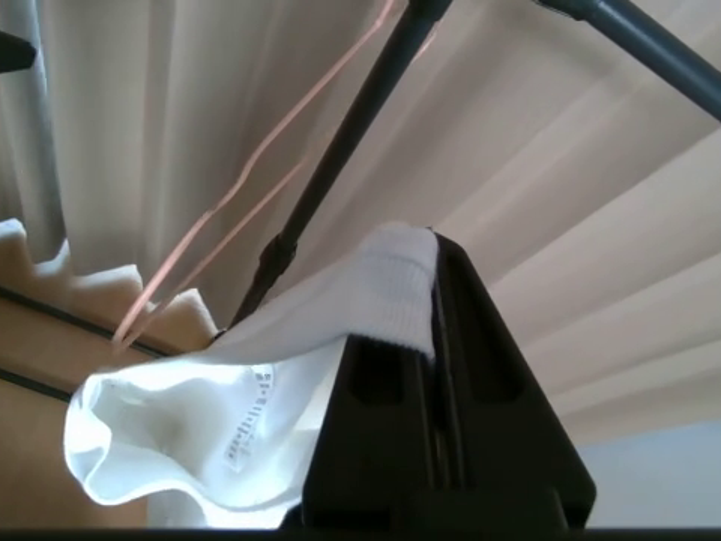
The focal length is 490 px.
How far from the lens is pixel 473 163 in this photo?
0.65 meters

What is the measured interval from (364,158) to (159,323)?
788 mm

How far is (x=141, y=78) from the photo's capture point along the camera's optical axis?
72.6 centimetres

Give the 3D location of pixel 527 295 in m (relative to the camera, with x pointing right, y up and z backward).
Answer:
(0.301, -0.044, -0.861)

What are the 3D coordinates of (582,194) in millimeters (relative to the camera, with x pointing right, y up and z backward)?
(302, 103, -649)

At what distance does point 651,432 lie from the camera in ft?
3.64

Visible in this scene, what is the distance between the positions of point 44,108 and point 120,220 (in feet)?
0.96

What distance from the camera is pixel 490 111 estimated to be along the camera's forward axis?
58.6 centimetres

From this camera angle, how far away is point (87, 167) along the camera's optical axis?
34.29 inches

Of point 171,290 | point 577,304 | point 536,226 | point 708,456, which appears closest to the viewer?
point 536,226

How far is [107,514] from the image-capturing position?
1.05 meters

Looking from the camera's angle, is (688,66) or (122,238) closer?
(688,66)

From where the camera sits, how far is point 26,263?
1.21m

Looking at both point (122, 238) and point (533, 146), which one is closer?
point (533, 146)

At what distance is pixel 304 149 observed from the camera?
704 mm

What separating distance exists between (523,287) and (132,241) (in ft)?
2.84

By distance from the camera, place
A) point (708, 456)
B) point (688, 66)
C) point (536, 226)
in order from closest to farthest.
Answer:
point (688, 66)
point (536, 226)
point (708, 456)

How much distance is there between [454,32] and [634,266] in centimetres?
44.7

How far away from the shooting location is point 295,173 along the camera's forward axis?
74.4cm

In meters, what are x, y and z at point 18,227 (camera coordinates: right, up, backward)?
(-0.841, 0.106, -1.229)

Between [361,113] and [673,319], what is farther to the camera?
[673,319]

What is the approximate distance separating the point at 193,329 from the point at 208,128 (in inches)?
27.15

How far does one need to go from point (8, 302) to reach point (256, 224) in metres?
0.69
